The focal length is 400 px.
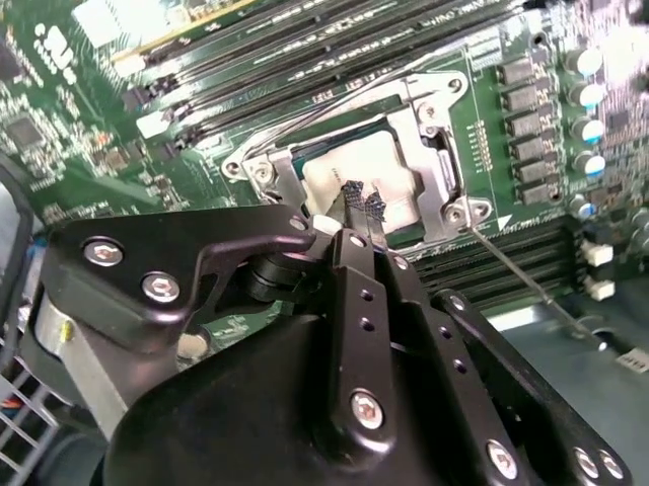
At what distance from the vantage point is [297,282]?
0.111 metres

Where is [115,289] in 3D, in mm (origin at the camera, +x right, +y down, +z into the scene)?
(-34, 8, 66)

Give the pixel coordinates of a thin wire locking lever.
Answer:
[527,278]

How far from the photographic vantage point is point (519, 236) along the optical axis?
0.593ft

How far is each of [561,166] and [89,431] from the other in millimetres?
283

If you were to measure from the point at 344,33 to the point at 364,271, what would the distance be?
8.9 centimetres

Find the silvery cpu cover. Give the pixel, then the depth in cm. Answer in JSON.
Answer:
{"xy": [438, 152], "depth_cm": 15.5}

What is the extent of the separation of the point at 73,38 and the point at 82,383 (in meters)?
0.136

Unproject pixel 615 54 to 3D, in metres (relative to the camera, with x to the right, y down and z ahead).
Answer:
(0.107, -0.069, 0.146)

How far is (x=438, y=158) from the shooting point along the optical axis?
156 millimetres

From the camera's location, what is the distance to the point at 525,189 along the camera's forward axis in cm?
16.6

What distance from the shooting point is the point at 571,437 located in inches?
3.20

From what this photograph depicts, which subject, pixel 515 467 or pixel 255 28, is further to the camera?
pixel 255 28

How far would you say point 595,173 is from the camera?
0.161m

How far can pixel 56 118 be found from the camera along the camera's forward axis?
16.1cm

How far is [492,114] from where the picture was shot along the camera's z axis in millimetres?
158

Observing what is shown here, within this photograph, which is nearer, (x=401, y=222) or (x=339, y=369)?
(x=339, y=369)

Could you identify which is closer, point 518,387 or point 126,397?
point 126,397

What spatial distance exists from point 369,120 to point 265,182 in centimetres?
4.9
